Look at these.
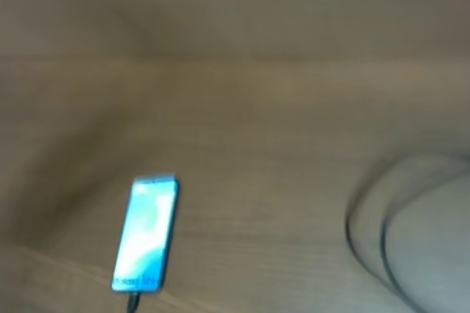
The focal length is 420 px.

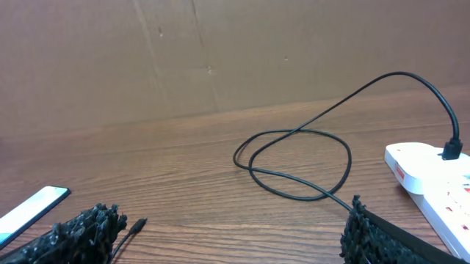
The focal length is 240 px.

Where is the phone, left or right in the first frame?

left

